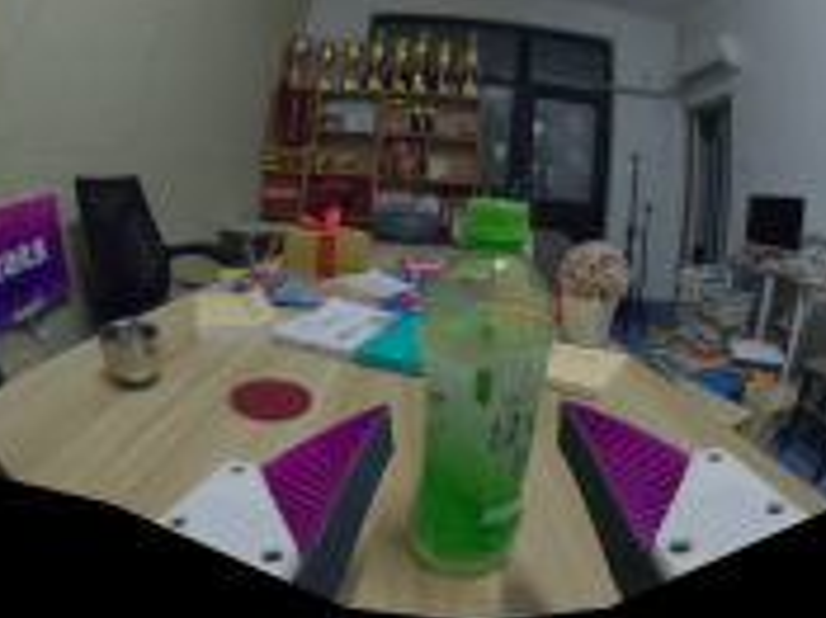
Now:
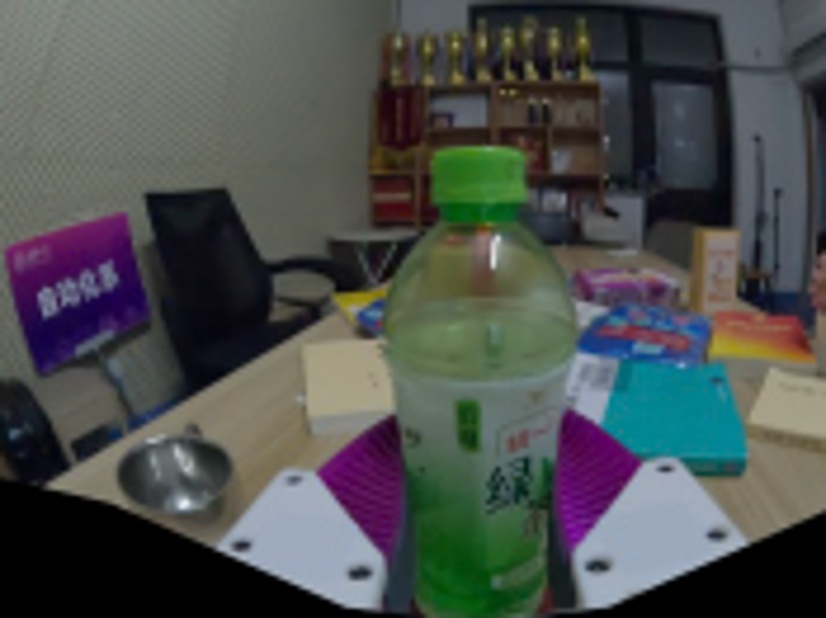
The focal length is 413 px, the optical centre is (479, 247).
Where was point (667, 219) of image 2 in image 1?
[540, 228]
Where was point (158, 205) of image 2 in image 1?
[85, 189]
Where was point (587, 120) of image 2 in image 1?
[467, 131]
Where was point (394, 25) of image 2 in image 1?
[299, 29]
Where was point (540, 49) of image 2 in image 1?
[431, 62]
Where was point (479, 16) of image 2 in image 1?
[379, 26]
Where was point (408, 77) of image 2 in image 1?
[305, 80]
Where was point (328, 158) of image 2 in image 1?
[225, 152]
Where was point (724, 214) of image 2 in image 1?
[597, 225]
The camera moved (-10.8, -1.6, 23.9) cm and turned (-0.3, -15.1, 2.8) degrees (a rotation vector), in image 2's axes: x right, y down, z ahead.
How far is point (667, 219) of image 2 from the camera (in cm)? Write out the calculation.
Same point in image 1: (540, 228)
Lens distortion: too large to triangulate
Depth ≈ 313.0 cm
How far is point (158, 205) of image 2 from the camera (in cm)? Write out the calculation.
Same point in image 1: (85, 189)
Lens distortion: too large to triangulate
Depth ≈ 102.6 cm
